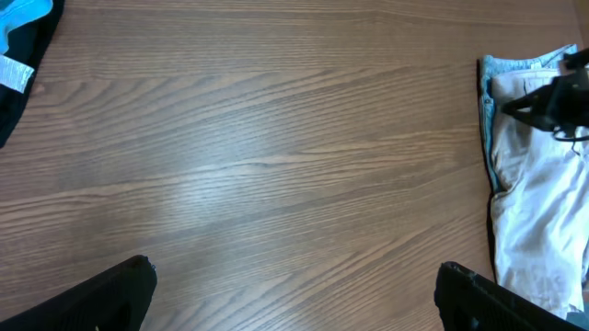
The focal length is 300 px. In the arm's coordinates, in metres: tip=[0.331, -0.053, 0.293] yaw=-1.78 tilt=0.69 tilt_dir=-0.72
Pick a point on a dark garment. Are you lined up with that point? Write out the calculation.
Dark garment: at (29, 38)
Going straight down, the gripper lands at: (202, 222)
Error right in the picture ≈ -0.178 m
Error up in the picture ≈ 0.185 m
Picture right, in the arm's axes = (cos(yaw), sin(yaw)) = (cos(-1.78), sin(-1.78)) = (-0.208, -0.978)
Picture up, in the arm's axes = (-sin(yaw), cos(yaw)) = (0.978, -0.208)
Move = error right * picture right + error up * picture up = -0.178 * (-0.208, -0.978) + 0.185 * (0.978, -0.208) = (0.218, 0.136) m
New position = tip + move = (0.331, -0.053) + (0.218, 0.136) = (0.549, 0.083) m
Distance to move = sqrt(0.218^2 + 0.136^2) = 0.257 m
Lined up (within 0.02 m)? 0.257 >= 0.02, so no
